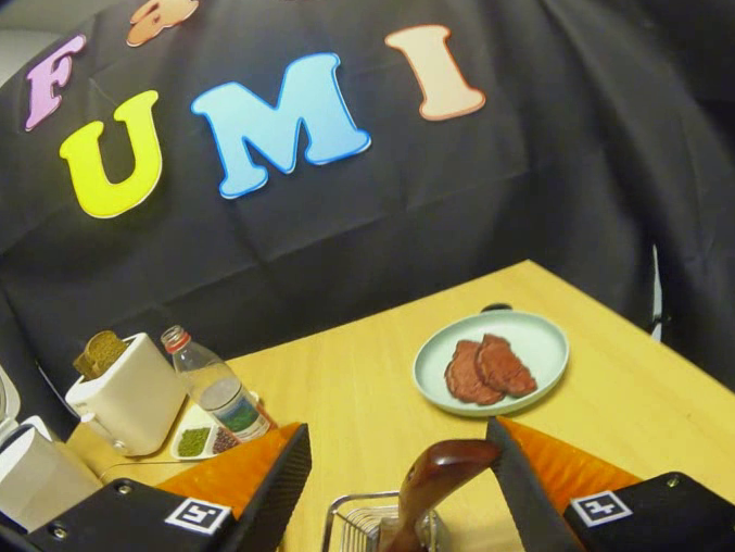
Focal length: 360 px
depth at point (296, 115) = 69.6 centimeters
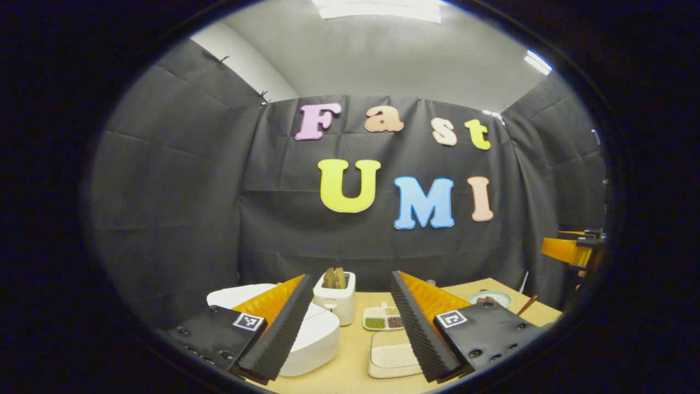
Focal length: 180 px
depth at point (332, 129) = 109.0 centimeters
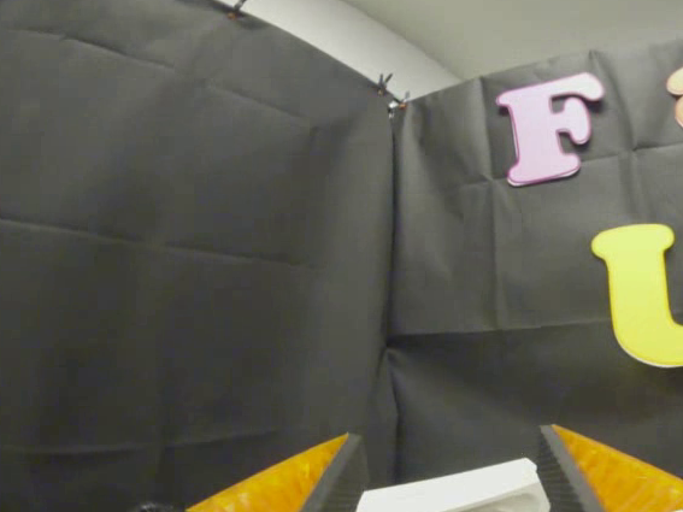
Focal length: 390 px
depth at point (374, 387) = 94.9 centimeters
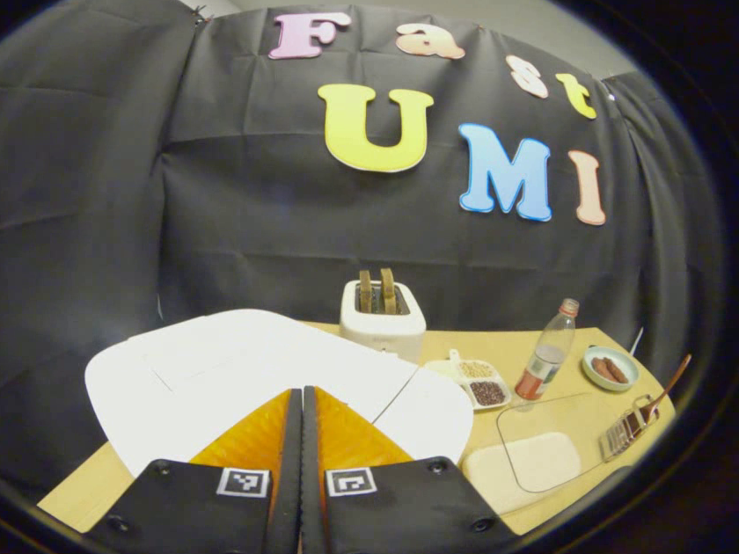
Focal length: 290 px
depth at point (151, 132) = 60.8 centimeters
